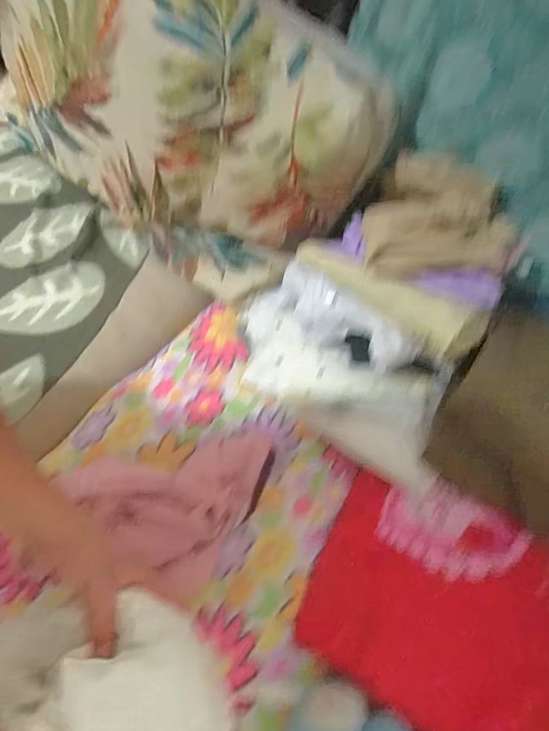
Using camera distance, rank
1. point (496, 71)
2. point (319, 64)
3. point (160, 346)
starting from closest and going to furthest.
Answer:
point (496, 71) → point (319, 64) → point (160, 346)

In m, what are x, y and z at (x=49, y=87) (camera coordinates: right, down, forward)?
(-0.352, -0.436, 0.637)

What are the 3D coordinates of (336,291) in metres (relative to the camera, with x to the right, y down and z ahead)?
(0.082, -0.098, 0.539)

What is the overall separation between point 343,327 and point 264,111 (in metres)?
0.289

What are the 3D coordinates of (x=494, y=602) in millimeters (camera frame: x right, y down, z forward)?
(264, 286, 489)

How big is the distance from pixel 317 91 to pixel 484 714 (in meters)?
0.759

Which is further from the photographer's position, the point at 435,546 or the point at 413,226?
the point at 435,546

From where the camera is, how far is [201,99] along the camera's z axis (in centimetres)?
53.5

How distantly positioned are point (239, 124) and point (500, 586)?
671 millimetres

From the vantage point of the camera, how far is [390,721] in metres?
0.440

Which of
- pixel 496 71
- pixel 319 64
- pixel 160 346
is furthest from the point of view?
pixel 160 346

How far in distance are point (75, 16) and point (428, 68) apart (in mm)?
495

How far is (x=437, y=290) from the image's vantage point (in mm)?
489

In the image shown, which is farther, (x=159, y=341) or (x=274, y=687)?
(x=159, y=341)

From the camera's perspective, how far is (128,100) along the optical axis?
0.582 metres

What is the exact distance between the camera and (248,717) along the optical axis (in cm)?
47.0

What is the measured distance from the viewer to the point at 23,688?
279 mm

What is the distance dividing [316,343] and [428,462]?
8.38 inches

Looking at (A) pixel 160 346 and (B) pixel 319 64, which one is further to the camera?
(A) pixel 160 346

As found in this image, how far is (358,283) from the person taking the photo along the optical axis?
52.0cm

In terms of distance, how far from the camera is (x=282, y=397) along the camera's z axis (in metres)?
0.581

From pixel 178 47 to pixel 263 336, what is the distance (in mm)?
396

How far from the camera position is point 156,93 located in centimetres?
56.3
